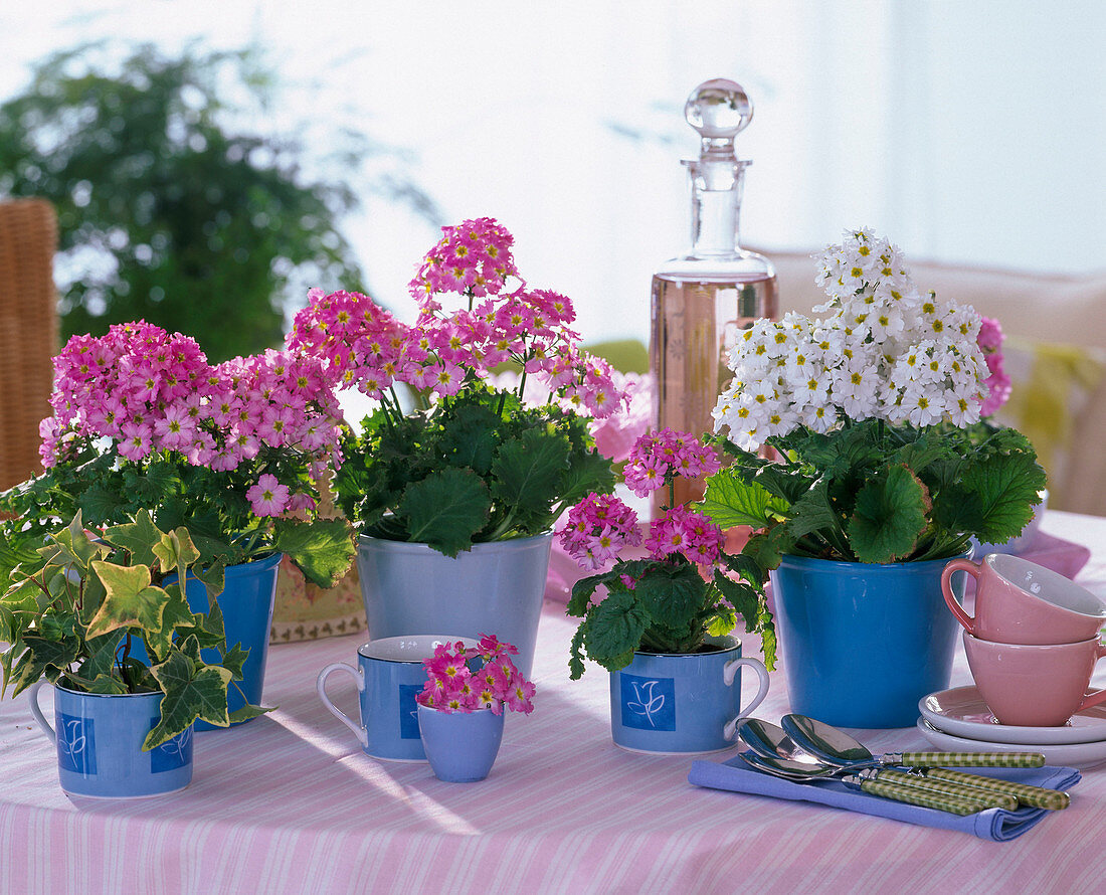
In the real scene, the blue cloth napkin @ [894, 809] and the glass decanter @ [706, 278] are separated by 58 cm, point to point.
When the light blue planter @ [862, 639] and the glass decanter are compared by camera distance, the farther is the glass decanter.
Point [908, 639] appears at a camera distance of 121 cm.
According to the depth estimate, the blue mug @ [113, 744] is 108 cm from the camera.
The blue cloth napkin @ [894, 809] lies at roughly 105 cm from the camera.
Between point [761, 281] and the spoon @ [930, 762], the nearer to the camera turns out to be the spoon @ [930, 762].
